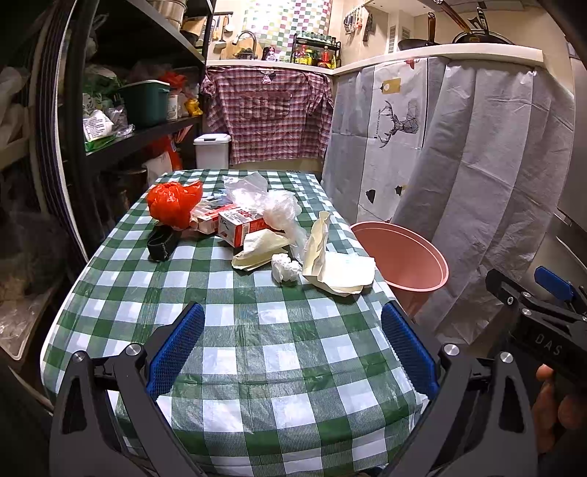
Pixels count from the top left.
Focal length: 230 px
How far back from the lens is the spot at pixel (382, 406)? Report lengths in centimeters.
15.4 centimeters
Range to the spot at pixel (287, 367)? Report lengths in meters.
0.190 meters
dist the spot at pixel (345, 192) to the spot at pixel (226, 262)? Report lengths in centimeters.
92.0 centimeters
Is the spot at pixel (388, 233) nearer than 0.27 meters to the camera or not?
no
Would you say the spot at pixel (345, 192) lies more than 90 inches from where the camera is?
no
